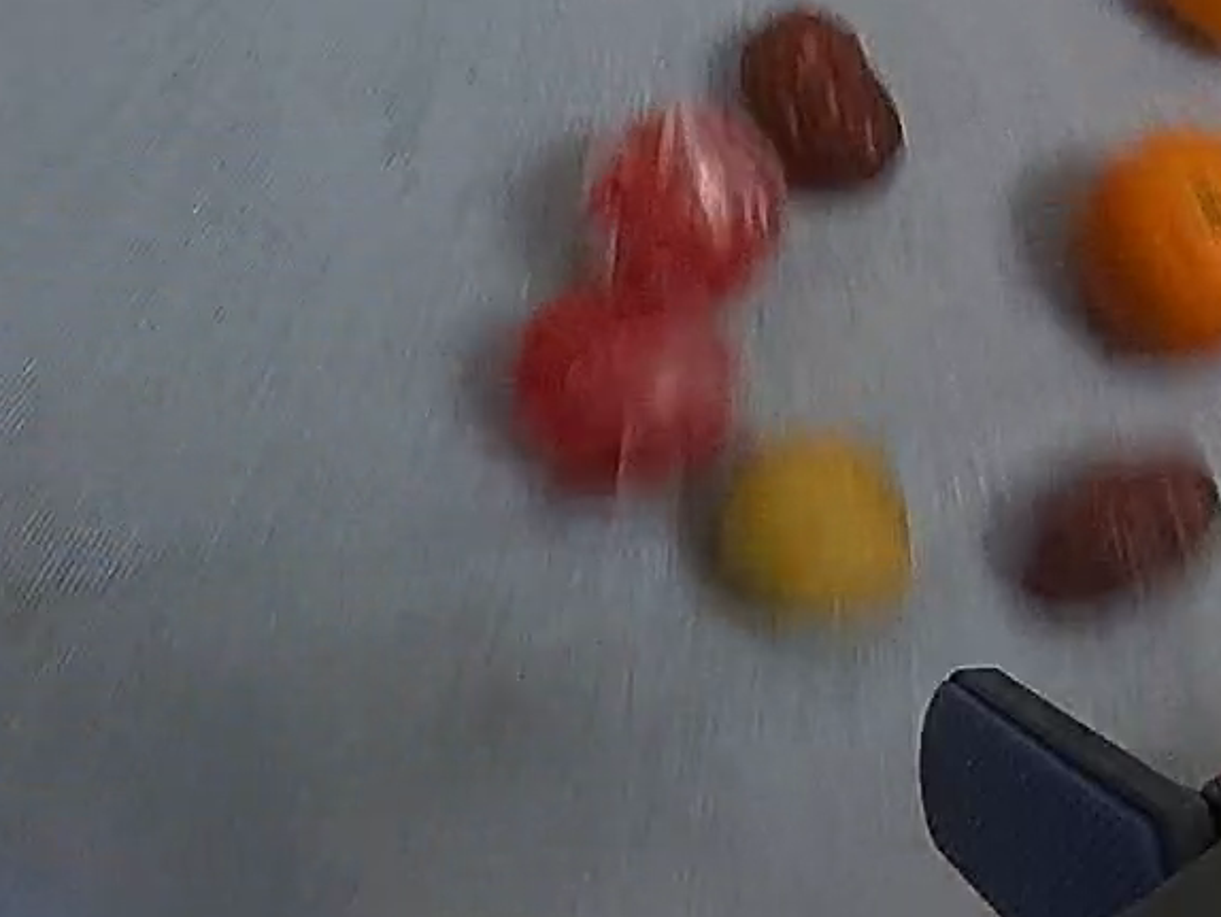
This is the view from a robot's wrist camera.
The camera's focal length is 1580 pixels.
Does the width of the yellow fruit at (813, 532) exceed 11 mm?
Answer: yep
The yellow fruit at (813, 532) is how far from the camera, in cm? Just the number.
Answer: 21.0
